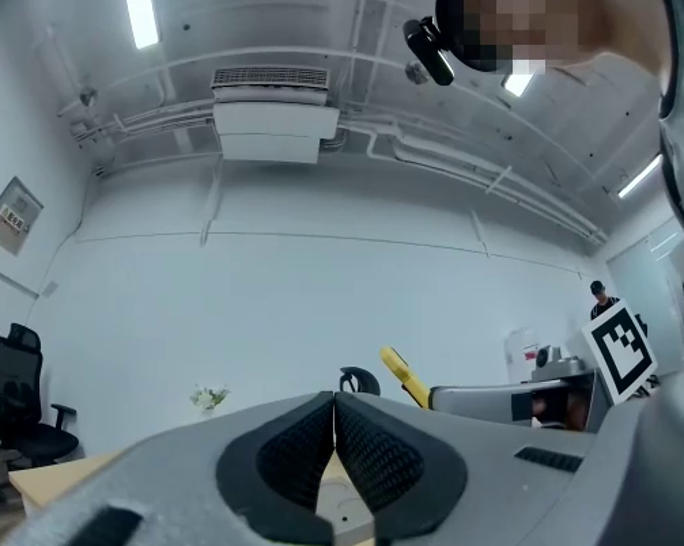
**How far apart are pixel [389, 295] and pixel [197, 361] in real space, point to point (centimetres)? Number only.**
137.1

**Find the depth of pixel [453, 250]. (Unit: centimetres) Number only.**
182.0

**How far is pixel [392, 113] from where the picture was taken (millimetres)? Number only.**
1673

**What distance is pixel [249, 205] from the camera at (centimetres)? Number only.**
166.7

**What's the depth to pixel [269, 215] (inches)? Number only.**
64.9

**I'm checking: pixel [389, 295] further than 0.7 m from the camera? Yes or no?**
yes

